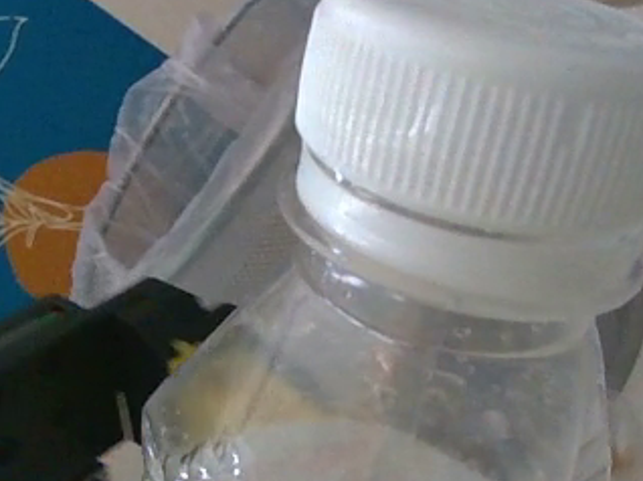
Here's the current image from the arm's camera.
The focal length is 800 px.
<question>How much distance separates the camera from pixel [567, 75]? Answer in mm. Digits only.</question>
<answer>72</answer>
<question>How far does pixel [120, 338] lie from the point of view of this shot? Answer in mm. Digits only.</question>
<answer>193</answer>
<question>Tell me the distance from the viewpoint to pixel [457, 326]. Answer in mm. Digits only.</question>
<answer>83</answer>
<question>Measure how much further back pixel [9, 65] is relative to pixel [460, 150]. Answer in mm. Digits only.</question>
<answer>663</answer>
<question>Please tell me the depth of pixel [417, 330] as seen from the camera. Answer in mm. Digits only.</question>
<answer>84</answer>
